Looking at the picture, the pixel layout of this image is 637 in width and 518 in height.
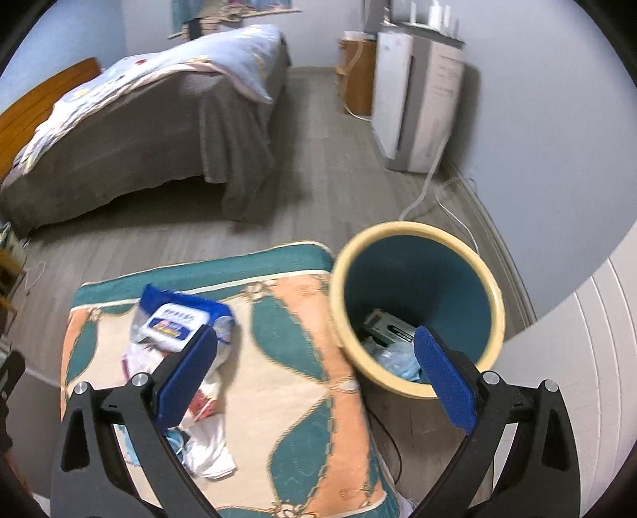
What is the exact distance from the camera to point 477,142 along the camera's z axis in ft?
2.160

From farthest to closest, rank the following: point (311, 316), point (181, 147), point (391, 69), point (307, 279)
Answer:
1. point (391, 69)
2. point (181, 147)
3. point (307, 279)
4. point (311, 316)

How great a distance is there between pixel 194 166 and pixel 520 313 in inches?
41.33

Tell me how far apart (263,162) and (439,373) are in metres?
0.828

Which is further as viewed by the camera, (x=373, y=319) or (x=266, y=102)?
(x=266, y=102)

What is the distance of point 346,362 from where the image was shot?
0.276 meters

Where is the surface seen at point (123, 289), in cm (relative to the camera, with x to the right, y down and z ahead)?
(-33.4, 4.8, 32.7)

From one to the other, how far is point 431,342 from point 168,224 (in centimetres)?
89.6

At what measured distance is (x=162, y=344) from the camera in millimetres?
247

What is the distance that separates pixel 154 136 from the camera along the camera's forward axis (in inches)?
21.59

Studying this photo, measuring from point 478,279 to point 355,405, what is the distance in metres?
0.264

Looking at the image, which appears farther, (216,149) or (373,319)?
(216,149)

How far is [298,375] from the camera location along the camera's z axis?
26.2 cm

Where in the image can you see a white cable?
(438, 191)

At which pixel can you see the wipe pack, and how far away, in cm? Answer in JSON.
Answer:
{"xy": [174, 319], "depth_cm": 27.2}

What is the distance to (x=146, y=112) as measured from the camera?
494mm

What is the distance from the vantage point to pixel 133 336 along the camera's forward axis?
9.99 inches

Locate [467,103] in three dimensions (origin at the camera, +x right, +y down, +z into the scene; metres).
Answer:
(0.577, -0.596, 0.649)

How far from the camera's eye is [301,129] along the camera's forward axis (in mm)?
1174
